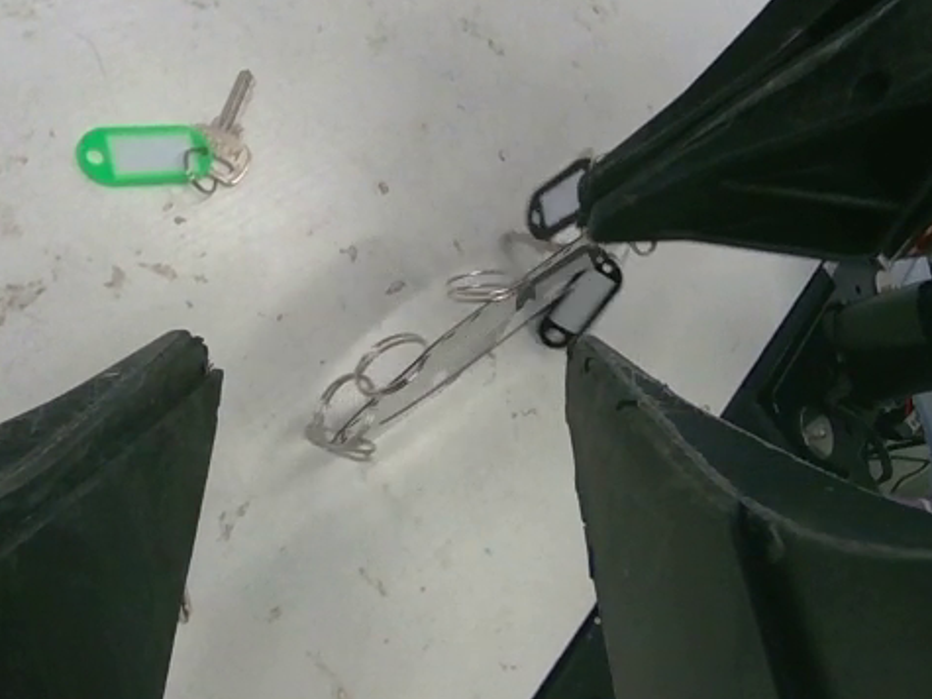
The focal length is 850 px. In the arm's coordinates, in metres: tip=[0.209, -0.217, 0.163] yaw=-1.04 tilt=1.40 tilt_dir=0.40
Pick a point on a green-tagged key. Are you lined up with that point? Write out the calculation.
Green-tagged key: at (155, 154)
Where the gripper would land if lowered vertically: (116, 488)
Gap right in the image ≈ -0.006 m (measured in the arm's xy plane; from this camera angle, the point appears right of the landing spot)
Gap up in the image ≈ 0.117 m
Image right, in the arm's axes = (cos(yaw), sin(yaw)) = (cos(-1.04), sin(-1.04)) = (0.506, -0.862)
Image up, in the arm's axes = (-sin(yaw), cos(yaw)) = (0.862, 0.506)
Move = gap right × image right + gap up × image up = -0.006 × (0.506, -0.862) + 0.117 × (0.862, 0.506) = (0.098, 0.064) m
New position = tip + move = (0.209, -0.217) + (0.098, 0.064) = (0.307, -0.153) m
Distance to move = √(0.098² + 0.064²) = 0.117 m
Lined up (within 0.02 m)? 0.117 ≥ 0.02, so no
